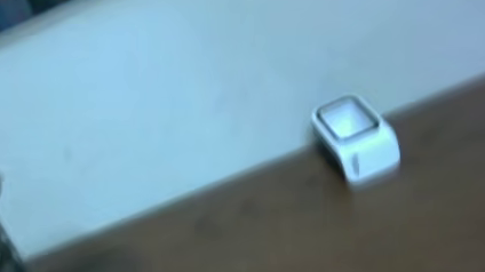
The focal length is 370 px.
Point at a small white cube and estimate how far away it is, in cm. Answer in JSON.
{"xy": [358, 137], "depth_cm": 54.0}
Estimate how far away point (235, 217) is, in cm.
59.6
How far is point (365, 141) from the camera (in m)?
0.53
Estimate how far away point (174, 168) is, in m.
0.67
